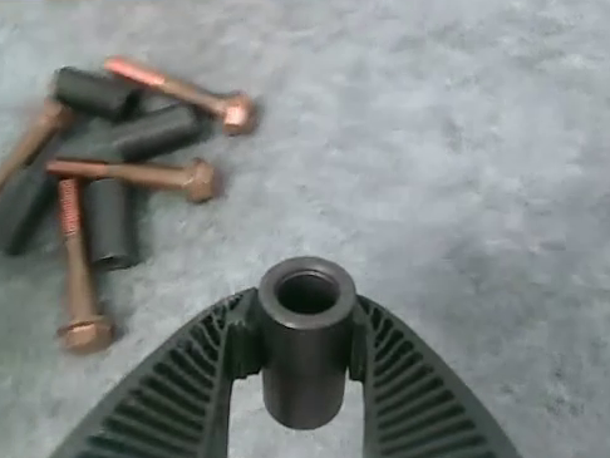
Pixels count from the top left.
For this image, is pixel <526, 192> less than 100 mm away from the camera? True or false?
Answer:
false
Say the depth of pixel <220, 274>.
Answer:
235 mm
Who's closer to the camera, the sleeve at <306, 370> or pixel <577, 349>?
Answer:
the sleeve at <306, 370>
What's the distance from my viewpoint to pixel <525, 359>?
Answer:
215 mm
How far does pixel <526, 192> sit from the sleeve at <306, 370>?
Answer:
155 mm
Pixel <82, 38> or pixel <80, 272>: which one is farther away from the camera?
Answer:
pixel <82, 38>
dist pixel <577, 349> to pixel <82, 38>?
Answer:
261 mm
